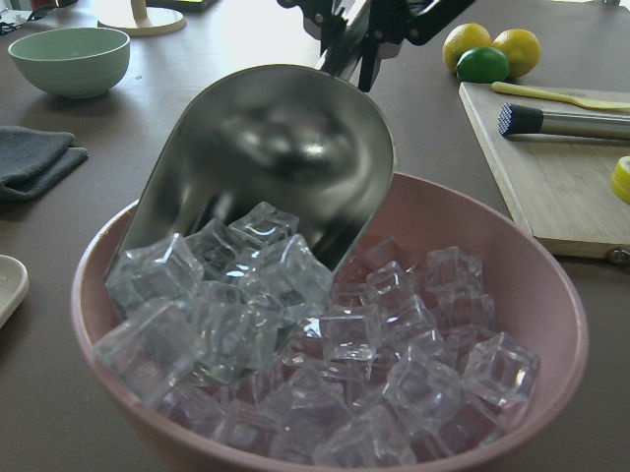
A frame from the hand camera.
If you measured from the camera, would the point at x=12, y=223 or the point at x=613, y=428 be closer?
The point at x=613, y=428 is nearer the lens.
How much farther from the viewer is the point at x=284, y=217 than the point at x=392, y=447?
Around 57 mm, I think.
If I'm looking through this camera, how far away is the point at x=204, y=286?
Around 178 mm.
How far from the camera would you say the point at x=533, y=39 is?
620 mm from the camera.
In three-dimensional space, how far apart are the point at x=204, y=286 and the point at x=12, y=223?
About 275 mm apart.
